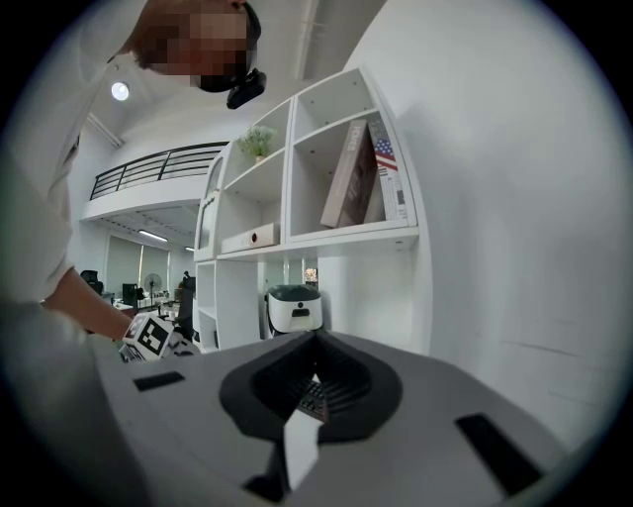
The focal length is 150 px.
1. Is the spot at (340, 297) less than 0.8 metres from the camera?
No
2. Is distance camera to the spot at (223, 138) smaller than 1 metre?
No
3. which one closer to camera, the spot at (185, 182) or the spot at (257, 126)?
Going with the spot at (257, 126).
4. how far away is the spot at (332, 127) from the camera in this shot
Around 0.32 metres.
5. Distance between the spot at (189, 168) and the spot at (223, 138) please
That's roughly 0.92 metres.
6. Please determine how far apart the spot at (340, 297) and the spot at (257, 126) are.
I get 1.25 metres.
